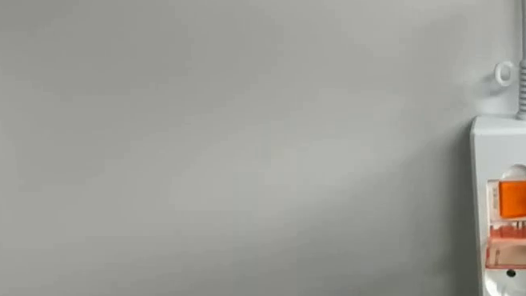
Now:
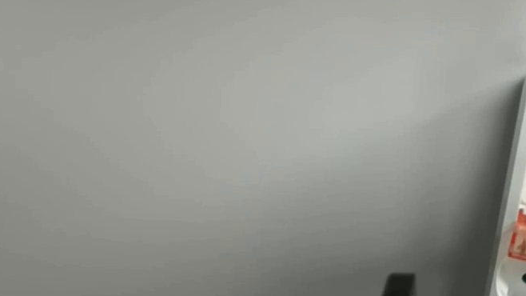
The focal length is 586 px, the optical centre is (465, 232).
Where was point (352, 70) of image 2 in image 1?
[336, 127]
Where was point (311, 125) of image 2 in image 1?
[310, 172]
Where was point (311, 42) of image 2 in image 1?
[300, 109]
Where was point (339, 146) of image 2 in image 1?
[334, 186]
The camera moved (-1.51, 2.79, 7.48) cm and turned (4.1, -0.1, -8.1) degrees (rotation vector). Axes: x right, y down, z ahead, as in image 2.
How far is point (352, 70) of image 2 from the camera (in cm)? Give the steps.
Match in image 1: (336, 127)
Lens distortion: small
Without the rotation = (336, 127) rotated by (-4.1, 0.1, 8.1) degrees = (351, 153)
Disparity in y = 153 - 70 = 83 px
Pixels from centre = 153 - 232 = -79 px
Depth = (focal length * move down - pixels from centre * move ahead) / disparity = (586 * 2.79 - (-79) * 7.48) / 83 = (1634.94 - (-590.92)) / 83 = 2225.86 / 83 = 26.8 cm
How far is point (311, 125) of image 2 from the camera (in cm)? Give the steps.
Match in image 1: (310, 172)
Lens distortion: small
Without the rotation = (310, 172) rotated by (-4.1, 0.1, 8.1) degrees = (319, 193)
Disparity in y = 193 - 125 = 68 px
Pixels from centre = 193 - 232 = -39 px
Depth = (focal length * move down - pixels from centre * move ahead) / disparity = (586 * 2.79 - (-39) * 7.48) / 68 = (1634.94 - (-291.72)) / 68 = 1926.66 / 68 = 28.3 cm
